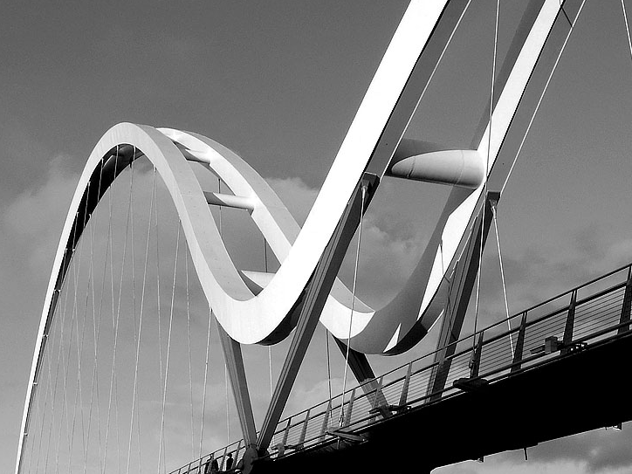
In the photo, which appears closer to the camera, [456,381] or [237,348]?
[456,381]

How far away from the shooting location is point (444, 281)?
76.7 feet

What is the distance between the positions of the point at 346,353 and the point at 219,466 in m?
4.89

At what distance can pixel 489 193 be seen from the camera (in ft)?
74.2

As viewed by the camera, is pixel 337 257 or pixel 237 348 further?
pixel 237 348

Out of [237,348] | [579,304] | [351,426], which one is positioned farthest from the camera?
[237,348]

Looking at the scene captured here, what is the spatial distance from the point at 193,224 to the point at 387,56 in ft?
41.9

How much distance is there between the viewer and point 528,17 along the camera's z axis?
21869 mm

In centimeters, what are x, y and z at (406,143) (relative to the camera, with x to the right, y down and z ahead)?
(196, -203, 2209)

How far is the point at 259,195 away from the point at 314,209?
32.2 feet

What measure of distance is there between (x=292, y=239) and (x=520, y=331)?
1533cm

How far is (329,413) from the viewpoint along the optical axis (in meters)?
22.4

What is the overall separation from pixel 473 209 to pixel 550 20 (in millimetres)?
4477

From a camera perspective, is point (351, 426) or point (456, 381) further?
point (351, 426)

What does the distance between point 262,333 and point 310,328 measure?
10.00 feet

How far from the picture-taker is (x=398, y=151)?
21942 mm

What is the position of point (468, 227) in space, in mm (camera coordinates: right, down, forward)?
(3438, -213, 22865)

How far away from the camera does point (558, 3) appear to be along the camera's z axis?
21027mm

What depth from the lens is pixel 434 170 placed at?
72.9 ft

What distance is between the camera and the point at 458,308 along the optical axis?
22.5 metres

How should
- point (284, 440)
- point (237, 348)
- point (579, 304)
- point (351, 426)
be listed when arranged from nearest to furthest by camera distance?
point (579, 304)
point (351, 426)
point (284, 440)
point (237, 348)

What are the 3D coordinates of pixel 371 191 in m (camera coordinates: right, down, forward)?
(1.20, -0.98, 21.99)

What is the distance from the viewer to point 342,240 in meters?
22.6
